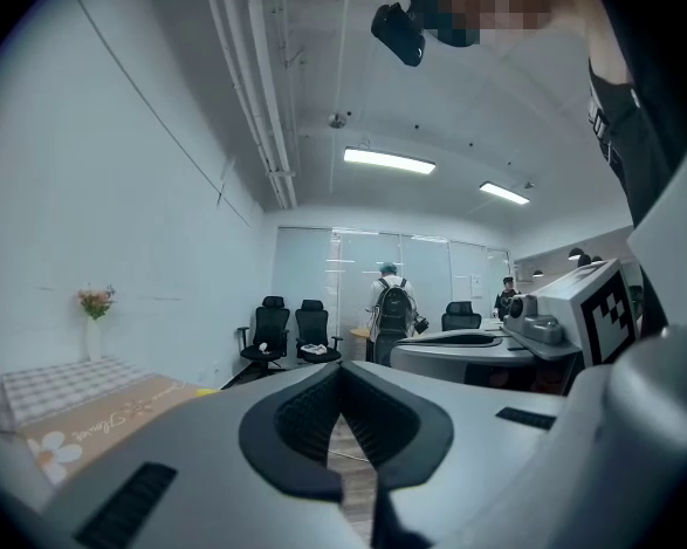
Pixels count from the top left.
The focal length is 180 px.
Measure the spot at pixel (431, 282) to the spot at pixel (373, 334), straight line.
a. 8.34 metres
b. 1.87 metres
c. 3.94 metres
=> b
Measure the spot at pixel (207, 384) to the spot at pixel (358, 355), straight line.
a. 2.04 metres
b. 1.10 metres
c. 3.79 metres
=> a
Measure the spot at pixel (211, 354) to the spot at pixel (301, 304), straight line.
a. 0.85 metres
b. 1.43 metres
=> b
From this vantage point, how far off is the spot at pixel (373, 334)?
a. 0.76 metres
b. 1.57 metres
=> b
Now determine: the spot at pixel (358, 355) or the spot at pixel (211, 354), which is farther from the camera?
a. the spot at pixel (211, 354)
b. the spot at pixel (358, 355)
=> b
